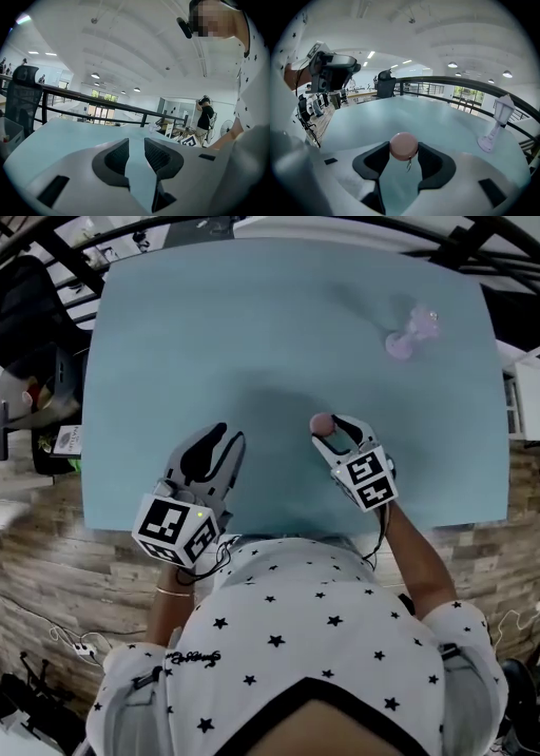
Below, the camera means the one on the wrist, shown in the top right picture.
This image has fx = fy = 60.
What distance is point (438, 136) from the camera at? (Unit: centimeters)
around 21.4 centimeters
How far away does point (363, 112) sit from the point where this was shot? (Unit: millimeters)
around 381 millimeters
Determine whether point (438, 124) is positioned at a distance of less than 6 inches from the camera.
no
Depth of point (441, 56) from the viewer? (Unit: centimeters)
around 360.0 centimeters
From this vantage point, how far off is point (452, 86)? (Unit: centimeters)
around 595.9 centimeters
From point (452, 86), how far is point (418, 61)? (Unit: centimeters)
around 523.1 centimeters
